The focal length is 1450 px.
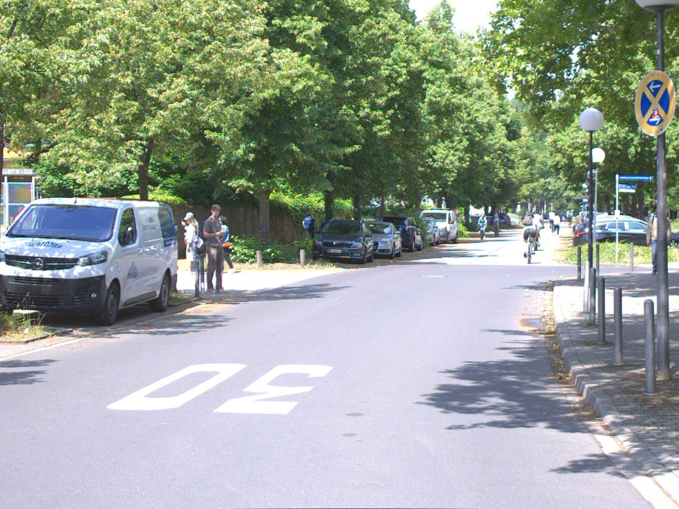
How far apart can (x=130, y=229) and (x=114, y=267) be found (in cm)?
102

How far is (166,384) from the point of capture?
13308 mm

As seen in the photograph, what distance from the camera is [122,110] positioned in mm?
24795

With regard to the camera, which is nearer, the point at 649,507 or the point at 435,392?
the point at 649,507

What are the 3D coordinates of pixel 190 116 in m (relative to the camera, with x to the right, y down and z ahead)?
(-2.56, -2.36, 25.05)

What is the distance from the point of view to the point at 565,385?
13.8 metres

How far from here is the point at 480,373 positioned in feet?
48.2

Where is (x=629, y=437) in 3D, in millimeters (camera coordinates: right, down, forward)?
(2072, 1298, 10366)

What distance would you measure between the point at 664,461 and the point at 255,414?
3428 millimetres

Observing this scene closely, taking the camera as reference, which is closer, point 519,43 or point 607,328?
point 607,328

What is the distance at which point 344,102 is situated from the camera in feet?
170

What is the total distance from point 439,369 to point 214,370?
2.32 meters

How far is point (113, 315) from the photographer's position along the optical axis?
21782 millimetres

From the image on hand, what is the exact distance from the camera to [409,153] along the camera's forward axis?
63070mm

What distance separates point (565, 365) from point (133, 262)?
8.75m

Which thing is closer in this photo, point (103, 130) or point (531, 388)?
point (531, 388)

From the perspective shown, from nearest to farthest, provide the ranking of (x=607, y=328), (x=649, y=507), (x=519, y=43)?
(x=649, y=507) < (x=607, y=328) < (x=519, y=43)

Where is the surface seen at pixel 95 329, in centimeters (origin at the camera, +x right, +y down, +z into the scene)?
(-341, 105, 2036)

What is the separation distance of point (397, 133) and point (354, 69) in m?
7.47

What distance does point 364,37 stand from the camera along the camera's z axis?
4575 centimetres

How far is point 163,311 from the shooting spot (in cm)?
2444

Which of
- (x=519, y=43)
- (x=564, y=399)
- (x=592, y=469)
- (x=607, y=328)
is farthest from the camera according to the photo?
(x=519, y=43)

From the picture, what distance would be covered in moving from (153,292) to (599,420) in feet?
43.4
